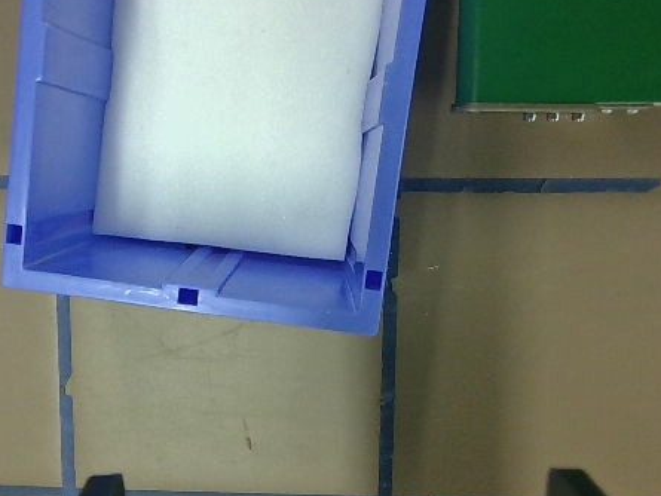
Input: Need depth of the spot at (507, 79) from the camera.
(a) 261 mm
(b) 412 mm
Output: b
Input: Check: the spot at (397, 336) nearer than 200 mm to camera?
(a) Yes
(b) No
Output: b
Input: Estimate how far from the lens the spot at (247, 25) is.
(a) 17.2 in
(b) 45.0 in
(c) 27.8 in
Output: a
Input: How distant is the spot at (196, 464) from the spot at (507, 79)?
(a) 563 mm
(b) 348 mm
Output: b
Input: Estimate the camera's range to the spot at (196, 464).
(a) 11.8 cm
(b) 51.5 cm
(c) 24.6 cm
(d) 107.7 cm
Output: b
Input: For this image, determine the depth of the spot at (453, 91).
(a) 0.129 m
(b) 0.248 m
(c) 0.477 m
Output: c
